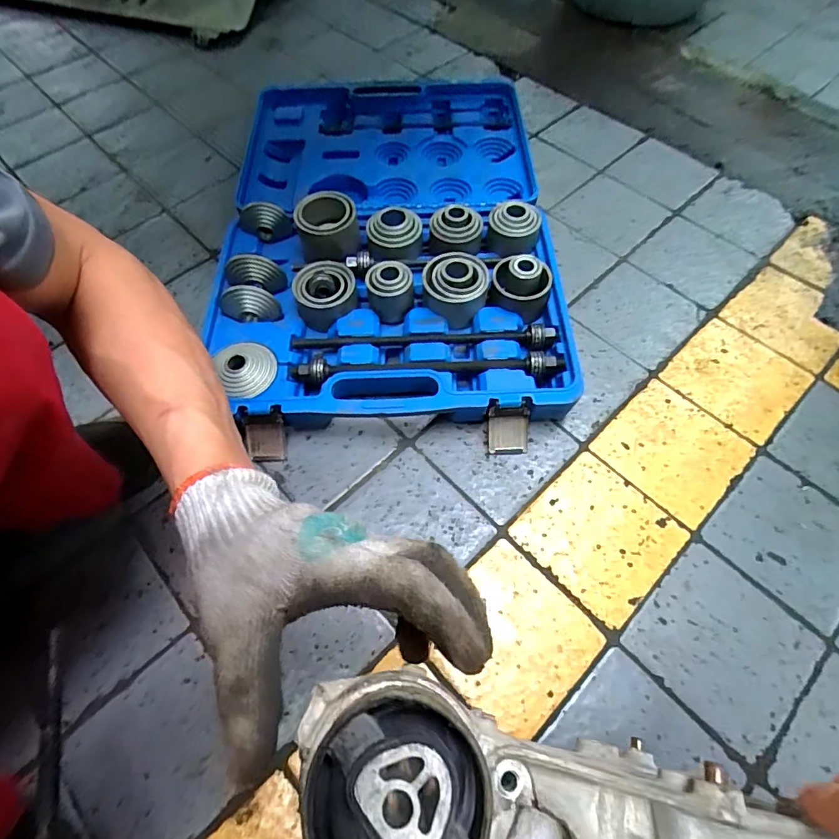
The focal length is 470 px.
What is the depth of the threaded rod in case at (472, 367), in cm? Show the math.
Endpoints: (288, 370), (565, 367)
Real size ≈ 34.9 cm
Size in pixels = √((565 - 288)² + (370 - 367)²) = 277 px
Distance = focal length × real size / size in pixels = 470 × 34.9 / 277 = 59.2 cm
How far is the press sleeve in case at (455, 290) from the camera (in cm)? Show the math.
Endpoints: (455, 252), (455, 328)
Real size ≈ 10.2 cm
Size in pixels = 328 - 252 = 76 px
Distance = focal length × real size / size in pixels = 470 × 10.2 / 76 = 63.1 cm
